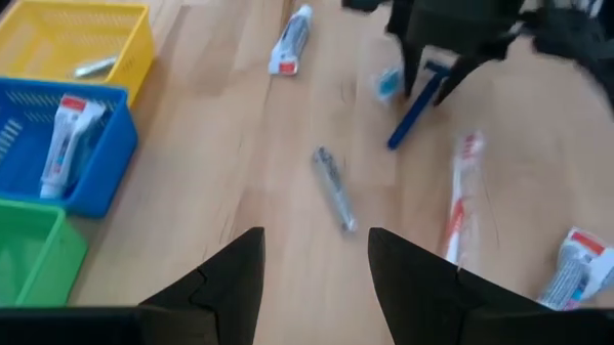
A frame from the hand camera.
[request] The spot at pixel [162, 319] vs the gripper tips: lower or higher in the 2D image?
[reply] Lower.
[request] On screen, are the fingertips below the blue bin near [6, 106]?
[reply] Yes.
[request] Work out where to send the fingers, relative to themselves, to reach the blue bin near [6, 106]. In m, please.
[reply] 0.289 m left, then 0.019 m up, then 0.233 m forward.
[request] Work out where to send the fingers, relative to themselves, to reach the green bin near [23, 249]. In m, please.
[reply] 0.238 m left, then 0.091 m down, then 0.149 m forward.
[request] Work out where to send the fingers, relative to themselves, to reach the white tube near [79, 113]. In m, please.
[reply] 0.201 m left, then 0.017 m up, then 0.206 m forward.
